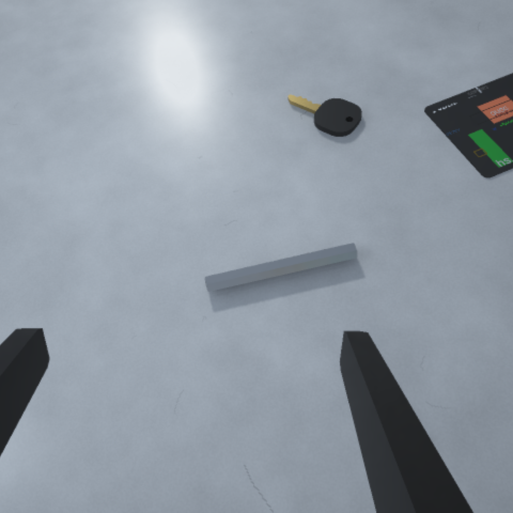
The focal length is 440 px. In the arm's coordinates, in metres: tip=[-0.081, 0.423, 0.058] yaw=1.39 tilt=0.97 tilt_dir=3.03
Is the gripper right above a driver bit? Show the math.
Driver bit: at (281, 266)
Going straight down, the gripper lands at: (243, 418)
Gap right in the image ~ 0.018 m
Gap up in the image ~ 0.063 m
Image right, in the arm's axes = (cos(yaw), sin(yaw)) = (cos(1.39), sin(1.39)) = (0.180, 0.984)
Image up, in the arm's axes = (-sin(yaw), cos(yaw)) = (-0.984, 0.180)
Move = gap right * image right + gap up * image up = 0.018 * (0.180, 0.984) + 0.063 * (-0.984, 0.180) = (-0.059, 0.029) m
New position = tip + move = (-0.081, 0.423) + (-0.059, 0.029) = (-0.140, 0.452) m
Distance to move = sqrt((-0.059)**2 + 0.029**2) = 0.066 m
Lined up (within 0.02 m)? 0.066 >= 0.02, so no
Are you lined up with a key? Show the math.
Key: at (331, 114)
Going straight down, the gripper lands at: (243, 418)
Gap right in the image ~ 0.048 m
Gap up in the image ~ 0.156 m
Image right, in the arm's axes = (cos(yaw), sin(yaw)) = (cos(1.39), sin(1.39)) = (0.180, 0.984)
Image up, in the arm's axes = (-sin(yaw), cos(yaw)) = (-0.984, 0.180)
Move = gap right * image right + gap up * image up = 0.048 * (0.180, 0.984) + 0.156 * (-0.984, 0.180) = (-0.145, 0.075) m
New position = tip + move = (-0.081, 0.423) + (-0.145, 0.075) = (-0.226, 0.498) m
Distance to move = sqrt((-0.145)**2 + 0.075**2) = 0.163 m
Lined up (within 0.02 m)? 0.163 >= 0.02, so no
